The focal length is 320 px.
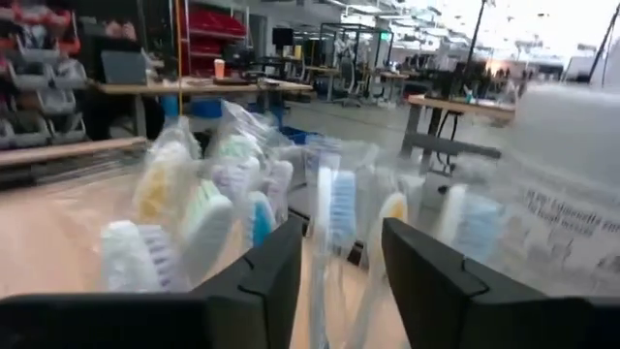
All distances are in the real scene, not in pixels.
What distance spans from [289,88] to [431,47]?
341.1 centimetres

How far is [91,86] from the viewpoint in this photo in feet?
5.810

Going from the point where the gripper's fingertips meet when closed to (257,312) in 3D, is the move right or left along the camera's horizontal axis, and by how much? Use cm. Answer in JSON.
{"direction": "left", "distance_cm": 2.0}

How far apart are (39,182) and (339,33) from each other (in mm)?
5675

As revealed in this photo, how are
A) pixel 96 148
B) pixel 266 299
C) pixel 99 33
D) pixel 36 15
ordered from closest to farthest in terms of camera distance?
pixel 266 299
pixel 96 148
pixel 36 15
pixel 99 33

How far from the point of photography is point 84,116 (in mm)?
1821

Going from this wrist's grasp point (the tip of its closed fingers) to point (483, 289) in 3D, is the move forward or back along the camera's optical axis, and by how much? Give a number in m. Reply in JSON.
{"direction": "back", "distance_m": 0.050}

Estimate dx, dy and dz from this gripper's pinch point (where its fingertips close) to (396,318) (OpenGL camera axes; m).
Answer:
(0.065, -0.109, -0.168)

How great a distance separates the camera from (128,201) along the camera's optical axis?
1.407 feet

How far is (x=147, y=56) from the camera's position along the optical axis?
2.061 metres

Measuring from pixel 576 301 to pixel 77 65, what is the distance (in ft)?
7.146

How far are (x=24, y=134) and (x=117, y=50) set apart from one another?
655 mm

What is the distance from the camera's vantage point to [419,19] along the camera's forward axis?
4.980 m

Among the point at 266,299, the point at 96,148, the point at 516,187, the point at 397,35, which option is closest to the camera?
the point at 266,299

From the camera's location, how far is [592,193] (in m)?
0.115

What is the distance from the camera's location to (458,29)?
4.800 m

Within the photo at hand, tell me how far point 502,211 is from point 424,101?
7.545 ft

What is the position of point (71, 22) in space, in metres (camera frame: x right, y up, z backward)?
(-1.278, 0.813, -1.641)

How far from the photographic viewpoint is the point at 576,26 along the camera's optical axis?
3.734 m

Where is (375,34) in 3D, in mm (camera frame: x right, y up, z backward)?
(1100, 2428, -5347)

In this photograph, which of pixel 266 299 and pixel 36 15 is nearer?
pixel 266 299

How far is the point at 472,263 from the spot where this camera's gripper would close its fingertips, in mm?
47

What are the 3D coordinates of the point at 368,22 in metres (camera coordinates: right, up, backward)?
(0.975, 2.606, -5.299)

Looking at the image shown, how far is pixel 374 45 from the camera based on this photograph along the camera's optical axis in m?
5.404

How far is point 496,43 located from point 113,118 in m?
4.434

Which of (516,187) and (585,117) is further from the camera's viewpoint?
(516,187)
